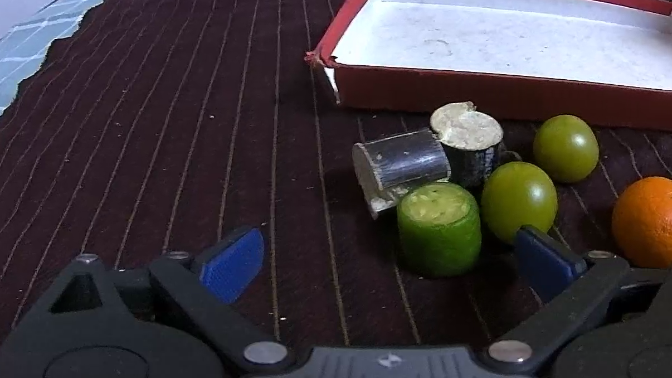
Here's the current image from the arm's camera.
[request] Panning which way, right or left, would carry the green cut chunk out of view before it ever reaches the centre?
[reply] Left
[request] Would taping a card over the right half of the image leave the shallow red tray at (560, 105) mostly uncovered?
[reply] No
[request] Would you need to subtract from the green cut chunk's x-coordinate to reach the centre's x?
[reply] Yes
